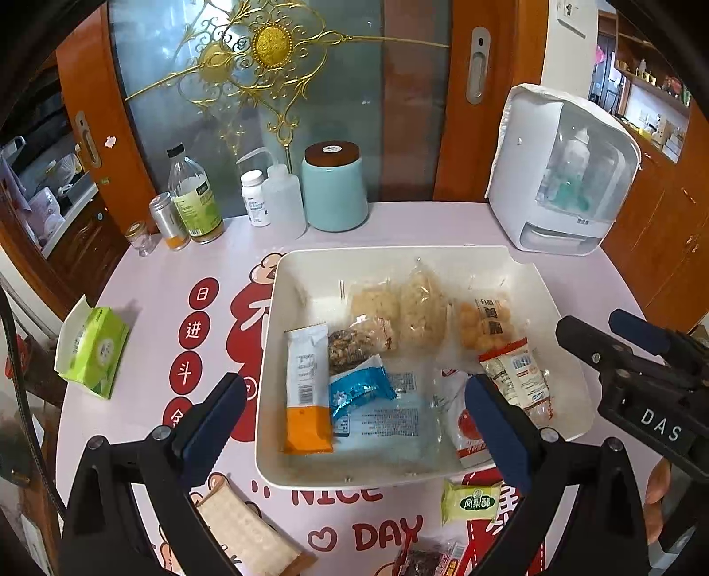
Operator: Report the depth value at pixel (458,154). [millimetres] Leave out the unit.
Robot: 460
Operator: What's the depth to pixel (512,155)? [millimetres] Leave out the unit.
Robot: 356
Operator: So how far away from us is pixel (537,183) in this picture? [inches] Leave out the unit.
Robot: 12.3
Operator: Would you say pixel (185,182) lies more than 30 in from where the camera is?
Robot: No.
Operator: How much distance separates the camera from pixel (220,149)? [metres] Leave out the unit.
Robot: 0.430
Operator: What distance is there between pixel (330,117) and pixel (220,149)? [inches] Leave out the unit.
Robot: 8.8
